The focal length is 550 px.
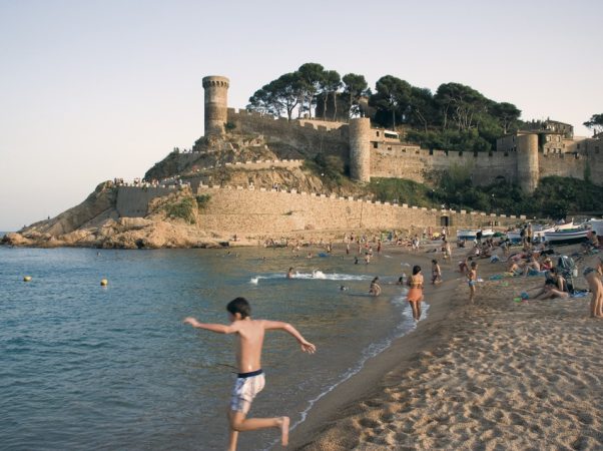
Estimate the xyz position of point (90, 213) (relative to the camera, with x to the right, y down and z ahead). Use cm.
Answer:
(-1865, -102, 4841)

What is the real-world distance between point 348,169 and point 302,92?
1475cm

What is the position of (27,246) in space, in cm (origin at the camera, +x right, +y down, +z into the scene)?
(-2464, 185, 4922)

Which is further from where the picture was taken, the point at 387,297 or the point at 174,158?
the point at 174,158

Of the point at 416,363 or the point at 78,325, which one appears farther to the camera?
the point at 78,325

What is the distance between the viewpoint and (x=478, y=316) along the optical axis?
39.1 feet

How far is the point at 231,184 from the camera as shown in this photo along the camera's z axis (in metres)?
47.1

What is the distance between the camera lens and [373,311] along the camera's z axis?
15.5 metres

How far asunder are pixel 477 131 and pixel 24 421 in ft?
188

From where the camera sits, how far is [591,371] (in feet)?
22.5

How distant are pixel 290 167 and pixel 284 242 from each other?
39.9 feet

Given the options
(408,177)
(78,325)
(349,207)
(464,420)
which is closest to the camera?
(464,420)

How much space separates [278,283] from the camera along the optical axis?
22.6m

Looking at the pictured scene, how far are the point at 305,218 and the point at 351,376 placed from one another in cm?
3648

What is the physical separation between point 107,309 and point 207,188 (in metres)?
25.3

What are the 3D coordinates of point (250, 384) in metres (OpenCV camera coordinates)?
(-0.43, 1.35, 4.64)

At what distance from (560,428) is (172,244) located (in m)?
37.7

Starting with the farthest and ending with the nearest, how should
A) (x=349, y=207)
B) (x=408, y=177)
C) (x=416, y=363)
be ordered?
(x=408, y=177) → (x=349, y=207) → (x=416, y=363)

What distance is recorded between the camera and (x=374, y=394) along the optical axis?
7.16 metres

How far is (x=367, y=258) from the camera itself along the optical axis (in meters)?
30.2

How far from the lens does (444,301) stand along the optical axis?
15.7 m

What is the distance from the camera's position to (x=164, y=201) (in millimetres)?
42938

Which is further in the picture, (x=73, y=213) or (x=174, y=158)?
(x=174, y=158)
